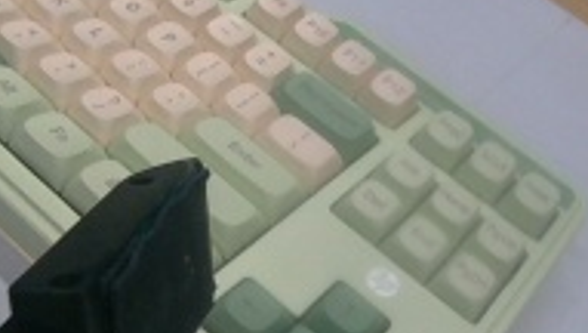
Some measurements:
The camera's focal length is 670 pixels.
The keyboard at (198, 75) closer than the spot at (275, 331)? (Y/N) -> N
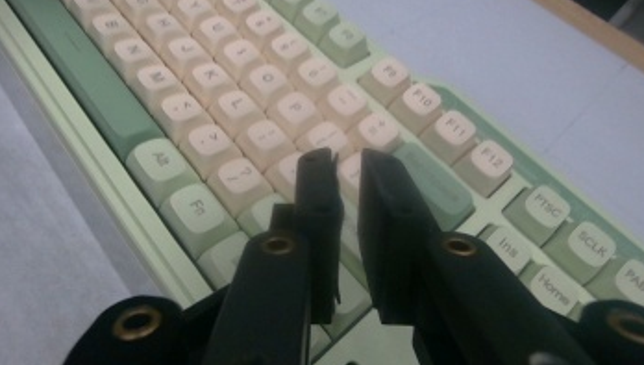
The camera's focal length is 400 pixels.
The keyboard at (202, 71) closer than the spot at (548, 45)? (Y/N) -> Y
